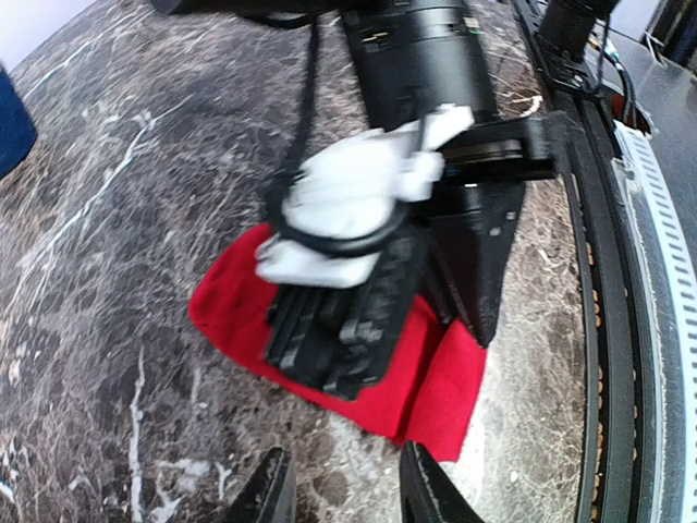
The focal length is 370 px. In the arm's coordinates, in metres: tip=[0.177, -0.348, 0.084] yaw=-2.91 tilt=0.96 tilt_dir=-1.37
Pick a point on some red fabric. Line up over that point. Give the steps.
Red fabric: pixel (422, 403)
Spot straight below the gripper: (340, 461)
Offset right in the image ~ 0.036 m
Offset up in the image ~ 0.024 m
Image right, in the arm's axes = (cos(yaw), sin(yaw)) = (cos(-2.91), sin(-2.91)) = (-0.973, -0.230)
Image up, in the arm's axes = (-sin(yaw), cos(yaw)) = (0.230, -0.973)
Move = offset right * image right + offset up * image up = 0.036 * (-0.973, -0.230) + 0.024 * (0.230, -0.973) = (-0.030, -0.032) m
New position = tip + move = (0.177, -0.348) + (-0.030, -0.032) = (0.147, -0.380) m
Distance to move = sqrt((-0.030)**2 + (-0.032)**2) = 0.044 m
Lined up to begin with (within 0.02 m)? 0.044 >= 0.02, so no
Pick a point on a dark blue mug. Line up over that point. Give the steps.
Dark blue mug: pixel (23, 141)
Spot straight below the gripper: (340, 461)
Offset right in the image ~ -0.291 m
Offset up in the image ~ 0.226 m
Image right, in the arm's axes = (cos(yaw), sin(yaw)) = (cos(-2.91), sin(-2.91)) = (-0.973, -0.230)
Image up, in the arm's axes = (-sin(yaw), cos(yaw)) = (0.230, -0.973)
Move = offset right * image right + offset up * image up = -0.291 * (-0.973, -0.230) + 0.226 * (0.230, -0.973) = (0.335, -0.153) m
New position = tip + move = (0.177, -0.348) + (0.335, -0.153) = (0.512, -0.501) m
Distance to move = sqrt(0.335**2 + (-0.153)**2) = 0.368 m
Lined up to begin with (within 0.02 m)? 0.368 >= 0.02, so no
